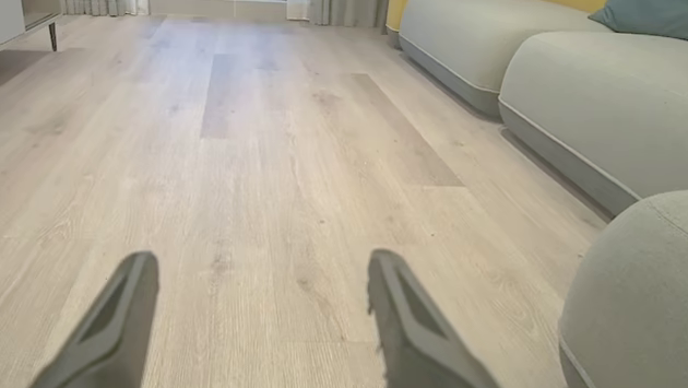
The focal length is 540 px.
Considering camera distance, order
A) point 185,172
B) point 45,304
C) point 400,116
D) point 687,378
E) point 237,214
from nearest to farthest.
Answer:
point 687,378 → point 45,304 → point 237,214 → point 185,172 → point 400,116

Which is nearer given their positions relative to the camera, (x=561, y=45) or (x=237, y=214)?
(x=237, y=214)

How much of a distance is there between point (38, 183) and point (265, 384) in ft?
2.689

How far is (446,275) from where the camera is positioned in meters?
1.069

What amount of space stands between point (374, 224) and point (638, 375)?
678mm

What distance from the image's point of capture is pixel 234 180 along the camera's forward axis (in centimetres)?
133.4

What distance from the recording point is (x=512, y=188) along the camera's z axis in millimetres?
1484

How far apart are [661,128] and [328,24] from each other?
2.800 m

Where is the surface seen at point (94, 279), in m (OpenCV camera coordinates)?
(-0.447, 0.152, 0.912)

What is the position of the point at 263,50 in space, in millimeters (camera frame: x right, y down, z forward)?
(-414, -733, 2718)

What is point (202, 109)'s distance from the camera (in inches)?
70.93

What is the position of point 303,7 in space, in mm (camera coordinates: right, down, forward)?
(-293, -1302, 3733)

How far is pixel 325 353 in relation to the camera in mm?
834

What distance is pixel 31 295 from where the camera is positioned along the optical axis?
0.852m

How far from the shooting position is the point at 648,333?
59.0 cm

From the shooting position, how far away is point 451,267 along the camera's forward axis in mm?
1095

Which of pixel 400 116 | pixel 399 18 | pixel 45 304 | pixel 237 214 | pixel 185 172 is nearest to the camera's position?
pixel 45 304

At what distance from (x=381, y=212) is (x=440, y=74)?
124.6cm

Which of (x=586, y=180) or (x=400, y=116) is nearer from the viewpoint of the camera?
(x=586, y=180)

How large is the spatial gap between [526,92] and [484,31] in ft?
1.175

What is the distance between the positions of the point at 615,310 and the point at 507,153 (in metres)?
1.123

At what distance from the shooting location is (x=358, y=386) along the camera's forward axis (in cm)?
78.1

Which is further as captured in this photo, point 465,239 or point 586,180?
point 586,180
